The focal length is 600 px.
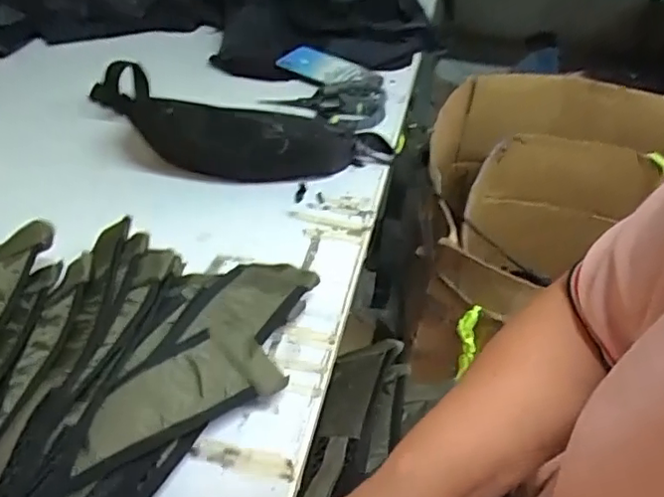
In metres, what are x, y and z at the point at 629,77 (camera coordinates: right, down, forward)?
(1.048, -0.603, 2.109)

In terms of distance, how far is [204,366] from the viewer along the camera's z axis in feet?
1.579

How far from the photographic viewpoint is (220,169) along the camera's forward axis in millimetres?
722

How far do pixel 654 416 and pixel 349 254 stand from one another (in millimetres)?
403

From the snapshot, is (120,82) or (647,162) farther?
(647,162)

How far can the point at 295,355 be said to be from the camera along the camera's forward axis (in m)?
0.542

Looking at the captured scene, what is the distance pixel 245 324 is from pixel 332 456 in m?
0.134

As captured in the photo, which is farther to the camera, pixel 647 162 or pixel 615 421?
pixel 647 162

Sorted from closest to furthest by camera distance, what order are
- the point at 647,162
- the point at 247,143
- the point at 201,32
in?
the point at 247,143 → the point at 201,32 → the point at 647,162

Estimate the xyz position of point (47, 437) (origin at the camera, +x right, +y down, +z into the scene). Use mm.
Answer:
(-203, 135, 428)

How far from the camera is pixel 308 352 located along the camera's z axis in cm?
54.5

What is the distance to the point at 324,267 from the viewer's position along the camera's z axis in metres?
0.622

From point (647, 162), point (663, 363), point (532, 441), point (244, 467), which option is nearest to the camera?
point (663, 363)

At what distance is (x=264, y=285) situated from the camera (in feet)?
1.809

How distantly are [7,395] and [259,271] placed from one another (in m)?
0.228

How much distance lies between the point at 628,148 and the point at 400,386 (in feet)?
3.312

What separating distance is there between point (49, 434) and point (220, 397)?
12.3cm

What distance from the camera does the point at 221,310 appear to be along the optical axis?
519mm

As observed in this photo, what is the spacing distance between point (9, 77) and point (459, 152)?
94.2 centimetres

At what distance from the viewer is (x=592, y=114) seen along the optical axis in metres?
1.335

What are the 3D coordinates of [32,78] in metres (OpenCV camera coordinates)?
(-0.442, -0.251, 0.884)

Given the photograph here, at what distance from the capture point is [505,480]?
35.7cm

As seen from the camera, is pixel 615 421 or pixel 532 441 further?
pixel 532 441
